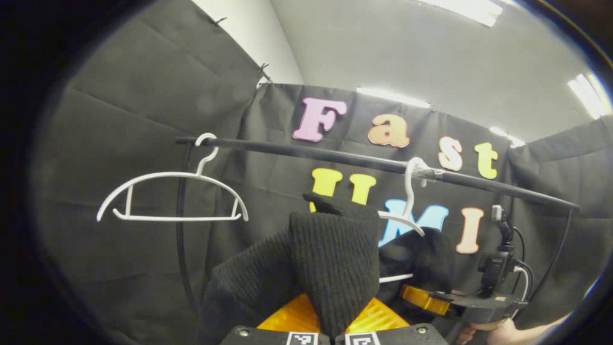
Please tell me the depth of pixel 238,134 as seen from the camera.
Roughly 131.7cm.
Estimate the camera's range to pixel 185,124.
Roughly 87.5cm.
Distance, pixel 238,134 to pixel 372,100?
Roughly 97.3cm.
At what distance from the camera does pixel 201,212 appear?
Roughly 97.8cm.
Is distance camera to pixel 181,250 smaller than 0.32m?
Nope.
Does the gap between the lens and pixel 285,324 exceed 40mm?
Yep.
